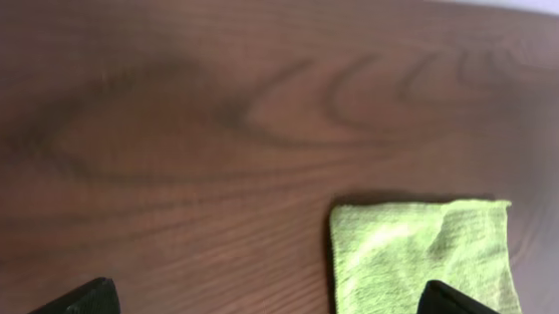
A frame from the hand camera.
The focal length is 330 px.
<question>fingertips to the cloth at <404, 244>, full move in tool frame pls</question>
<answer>12.9cm right, 11.1cm down, 17.2cm forward</answer>
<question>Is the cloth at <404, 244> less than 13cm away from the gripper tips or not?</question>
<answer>no</answer>
